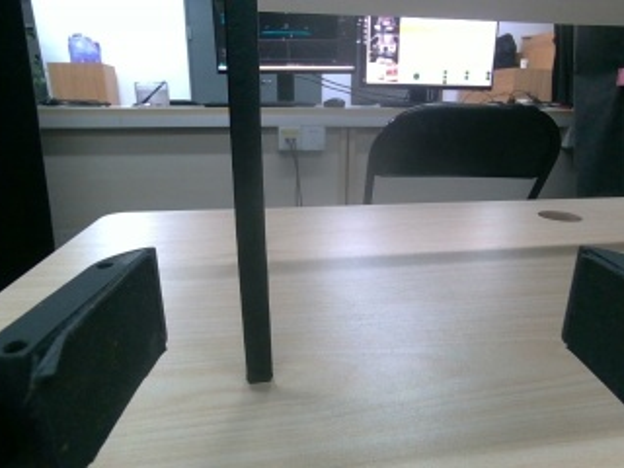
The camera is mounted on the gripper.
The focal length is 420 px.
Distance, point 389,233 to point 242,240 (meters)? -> My estimate is 0.282 meters.
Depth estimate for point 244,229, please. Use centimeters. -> Point 244,229 sits about 18.4 centimeters away.
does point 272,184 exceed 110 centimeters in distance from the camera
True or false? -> true
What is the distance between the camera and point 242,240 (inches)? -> It's about 7.3 inches away.
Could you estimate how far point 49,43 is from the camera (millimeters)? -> About 3952 millimeters.
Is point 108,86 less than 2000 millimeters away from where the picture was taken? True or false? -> false
